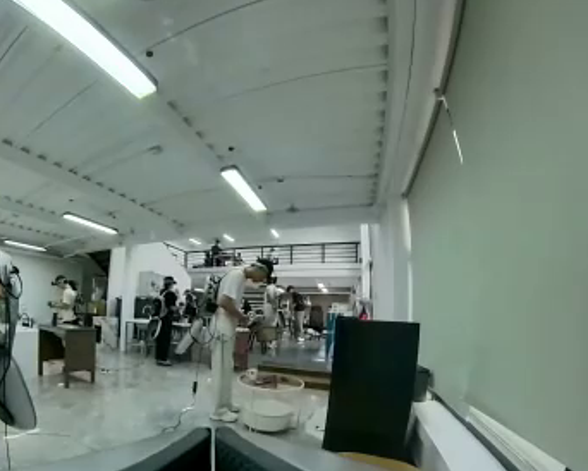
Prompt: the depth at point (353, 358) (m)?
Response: Its depth is about 1.167 m.

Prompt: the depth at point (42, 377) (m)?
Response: Its depth is about 2.029 m.

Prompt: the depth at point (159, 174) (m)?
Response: Its depth is about 3.270 m.

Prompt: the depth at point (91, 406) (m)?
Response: Its depth is about 1.648 m.

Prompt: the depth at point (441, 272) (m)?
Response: Its depth is about 2.100 m.

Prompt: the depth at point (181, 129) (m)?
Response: Its depth is about 2.393 m.

